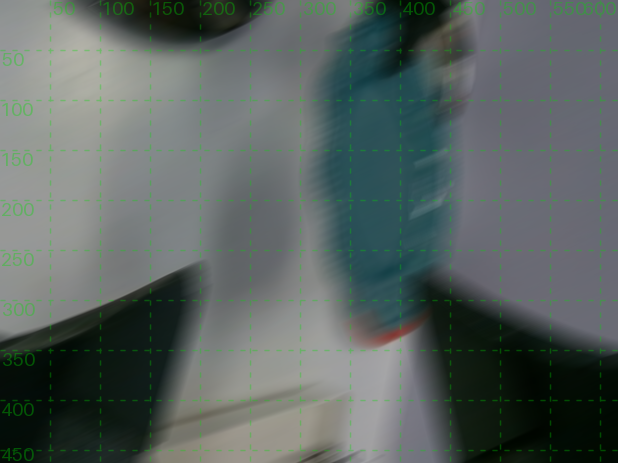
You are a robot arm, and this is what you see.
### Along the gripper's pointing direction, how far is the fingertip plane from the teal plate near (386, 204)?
100 mm

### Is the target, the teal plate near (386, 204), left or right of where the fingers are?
right

